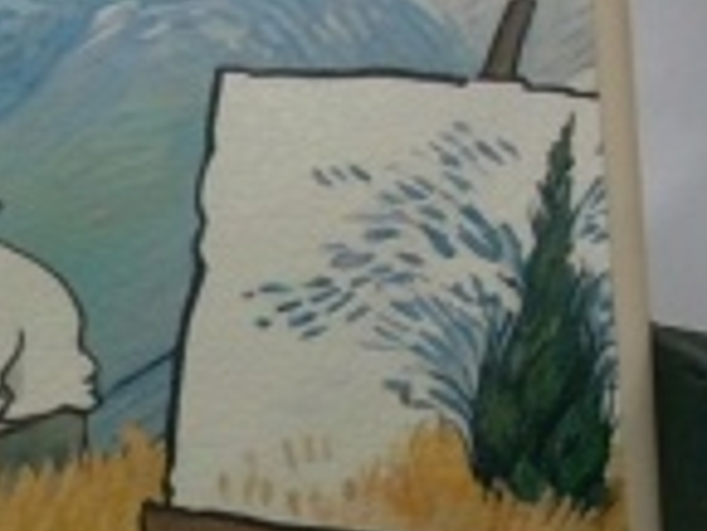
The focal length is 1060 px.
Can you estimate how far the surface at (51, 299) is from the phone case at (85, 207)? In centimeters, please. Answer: 0.7
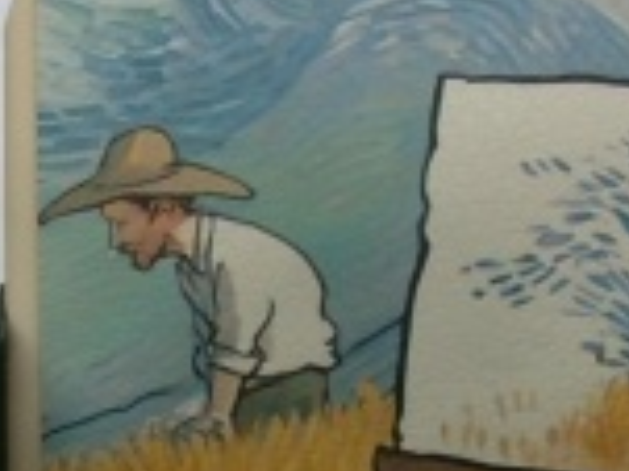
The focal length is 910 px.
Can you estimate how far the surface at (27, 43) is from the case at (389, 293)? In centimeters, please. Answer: 4.0
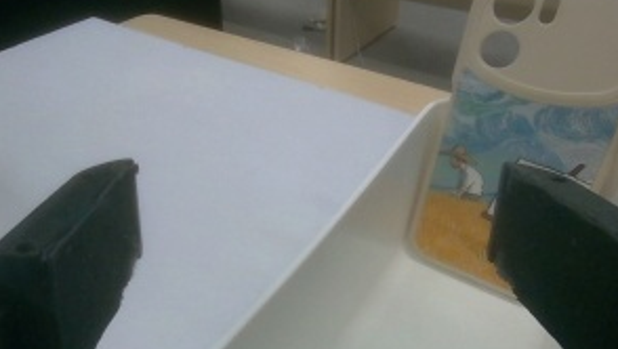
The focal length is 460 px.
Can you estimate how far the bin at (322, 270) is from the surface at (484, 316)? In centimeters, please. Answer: 12.3
